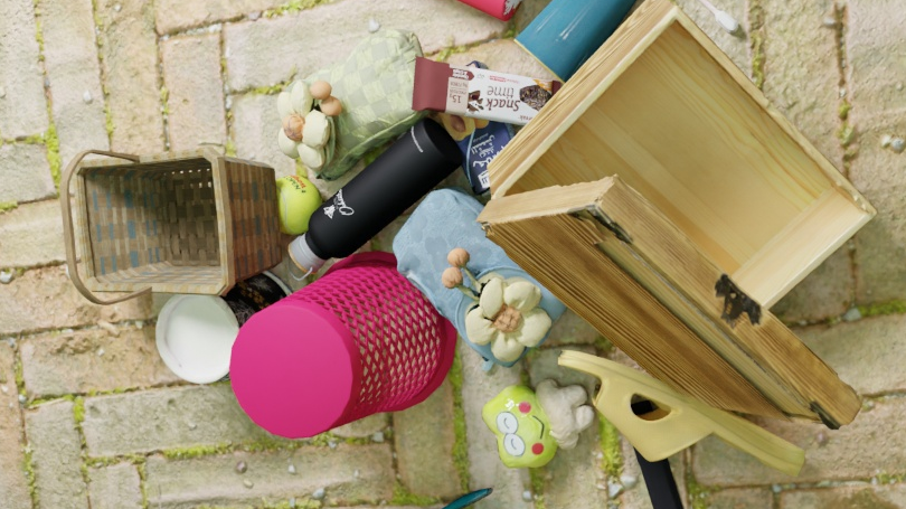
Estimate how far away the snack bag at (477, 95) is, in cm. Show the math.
Edge pixels: (414, 63), (559, 88)
Real size parallel to the image plane ≈ 14.9 cm
Size in pixels = √((559 − 414)² + (88 − 63)²) = 147 px
Focal length ≈ 1030 px
Distance = focal length × real size / size in pixels = 1030 × 14.9 / 147 = 104.4 cm
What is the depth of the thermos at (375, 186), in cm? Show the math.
Edge pixels: (291, 263), (450, 135)
Real size parallel to the image plane ≈ 21.5 cm
Size in pixels = √((450 − 291)² + (263 − 135)²) = 204 px
Distance = focal length × real size / size in pixels = 1030 × 21.5 / 204 = 108.6 cm
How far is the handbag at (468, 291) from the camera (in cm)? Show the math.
Edge pixels: (415, 208), (535, 347)
Real size parallel to the image plane ≈ 18.8 cm
Size in pixels = √((535 − 415)² + (347 − 208)²) = 184 px
Distance = focal length × real size / size in pixels = 1030 × 18.8 / 184 = 105.2 cm
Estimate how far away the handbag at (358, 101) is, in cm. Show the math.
Edge pixels: (278, 144), (423, 56)
Real size parallel to the image plane ≈ 17.7 cm
Size in pixels = √((423 − 278)² + (144 − 56)²) = 170 px
Distance = focal length × real size / size in pixels = 1030 × 17.7 / 170 = 107.2 cm
